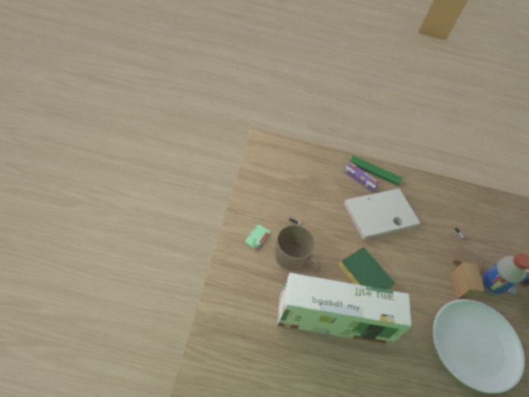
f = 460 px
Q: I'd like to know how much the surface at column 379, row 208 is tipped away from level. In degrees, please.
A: 0
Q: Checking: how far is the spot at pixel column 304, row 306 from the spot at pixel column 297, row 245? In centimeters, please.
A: 20.1
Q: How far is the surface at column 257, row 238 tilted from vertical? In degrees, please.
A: 90
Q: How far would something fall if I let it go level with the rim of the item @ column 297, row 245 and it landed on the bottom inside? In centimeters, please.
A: 6.1
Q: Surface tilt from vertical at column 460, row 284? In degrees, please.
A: 0
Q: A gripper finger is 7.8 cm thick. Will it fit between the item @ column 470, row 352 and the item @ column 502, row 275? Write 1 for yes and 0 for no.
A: 0
